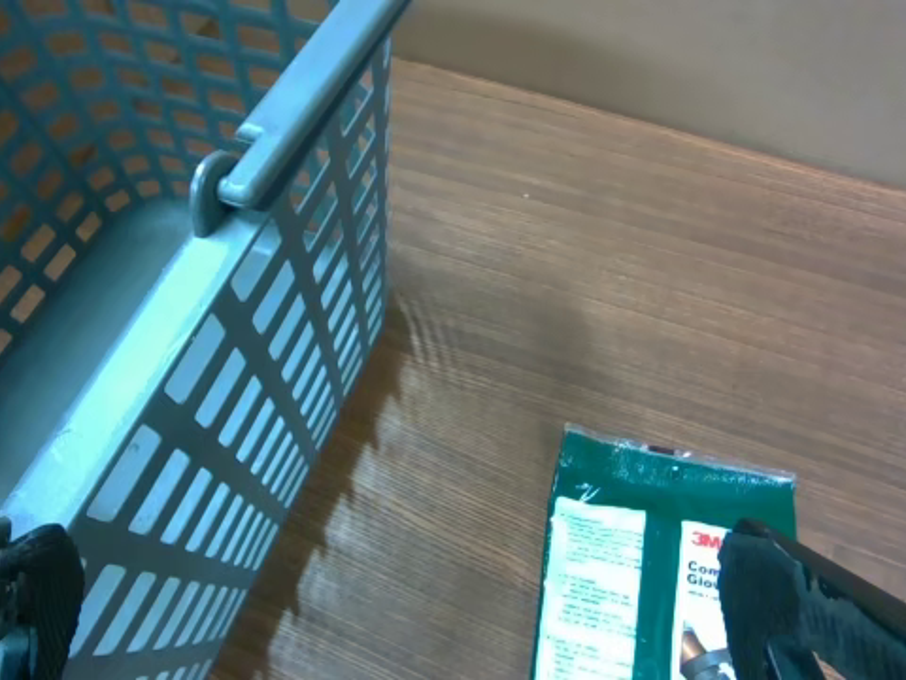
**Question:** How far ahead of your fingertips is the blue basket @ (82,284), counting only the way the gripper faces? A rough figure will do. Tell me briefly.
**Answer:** The blue basket @ (82,284): 14 in.

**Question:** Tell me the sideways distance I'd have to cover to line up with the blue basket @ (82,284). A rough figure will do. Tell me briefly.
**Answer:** Around 9 in to the left.

